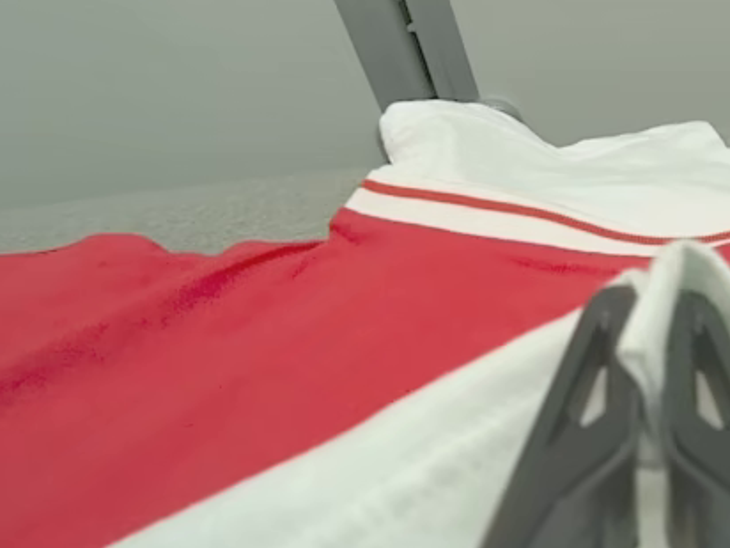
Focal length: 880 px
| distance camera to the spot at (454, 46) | 24.4 in. |
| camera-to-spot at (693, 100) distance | 23.2 in. |
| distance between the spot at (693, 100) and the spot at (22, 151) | 20.5 in. |
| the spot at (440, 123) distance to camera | 12.2 in. |
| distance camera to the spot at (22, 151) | 30.3 in. |
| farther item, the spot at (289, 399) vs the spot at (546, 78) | The spot at (546, 78). |
